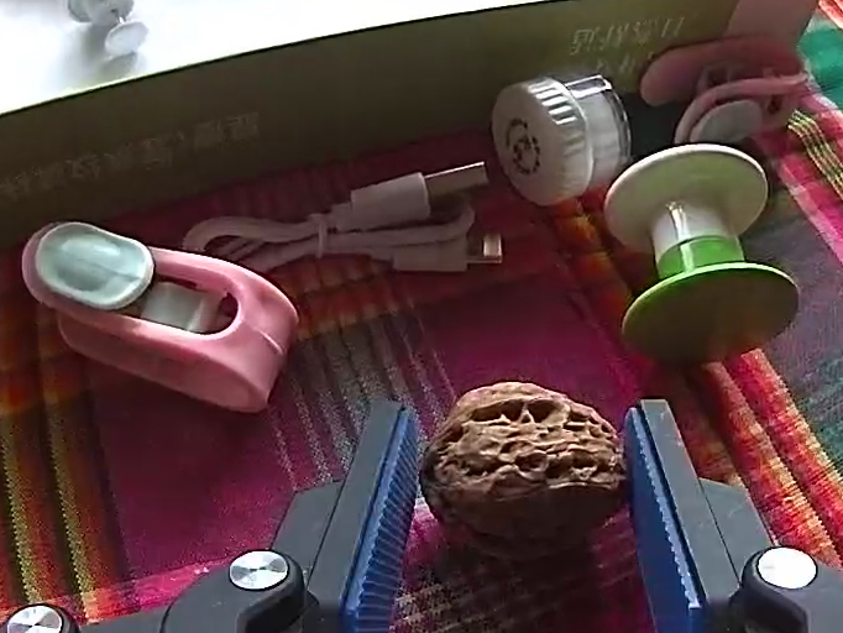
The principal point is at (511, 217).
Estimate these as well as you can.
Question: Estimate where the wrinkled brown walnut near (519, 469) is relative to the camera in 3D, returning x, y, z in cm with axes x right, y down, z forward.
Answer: 0.0, 3.3, 10.3

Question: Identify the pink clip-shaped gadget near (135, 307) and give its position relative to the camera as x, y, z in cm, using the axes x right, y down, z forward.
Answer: -6.3, 1.3, 11.5

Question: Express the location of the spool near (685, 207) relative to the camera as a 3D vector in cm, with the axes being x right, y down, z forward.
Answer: 3.2, -0.4, 14.4

